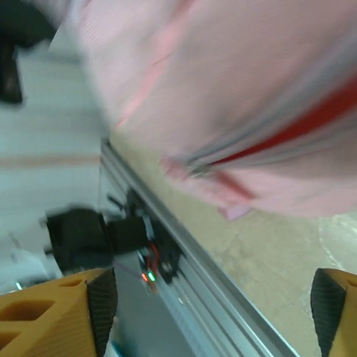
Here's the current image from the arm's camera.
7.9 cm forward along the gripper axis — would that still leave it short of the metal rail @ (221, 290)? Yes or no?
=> Yes.
